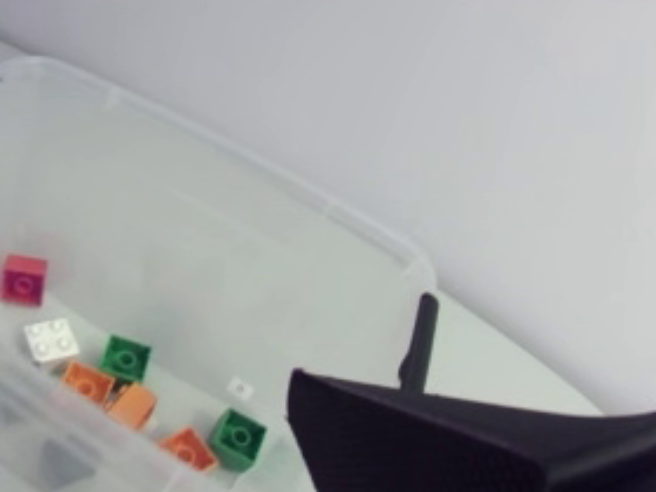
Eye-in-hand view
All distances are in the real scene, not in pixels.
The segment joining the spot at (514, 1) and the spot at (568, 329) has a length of 360 millimeters.
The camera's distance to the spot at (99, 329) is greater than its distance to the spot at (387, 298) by 71 millimeters.
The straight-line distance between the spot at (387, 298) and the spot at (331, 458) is 207 millimeters.
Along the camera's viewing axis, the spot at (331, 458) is 93 millimeters out.
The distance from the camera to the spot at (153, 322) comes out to 356 millimeters.
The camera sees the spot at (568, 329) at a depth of 592 millimeters.
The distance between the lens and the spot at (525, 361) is 589 millimeters.
